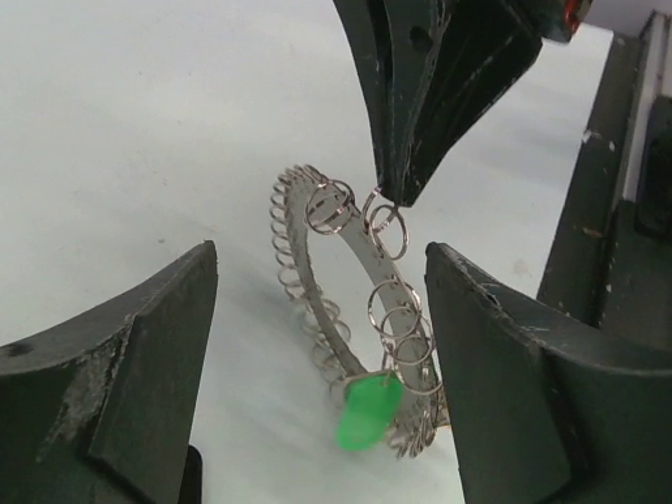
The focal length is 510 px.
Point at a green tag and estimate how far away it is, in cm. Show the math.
Pixel: (367, 415)
Endpoints: (343, 405), (392, 415)
Apparent size = sqrt((392 - 343)**2 + (415 - 405)**2) = 50 px
Actual size ~ 2.3 cm
Distance = focal length * actual size / apparent size = 510 * 2.3 / 50 = 23.5 cm
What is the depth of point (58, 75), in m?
0.496
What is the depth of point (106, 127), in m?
0.447
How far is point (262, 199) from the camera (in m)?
0.397
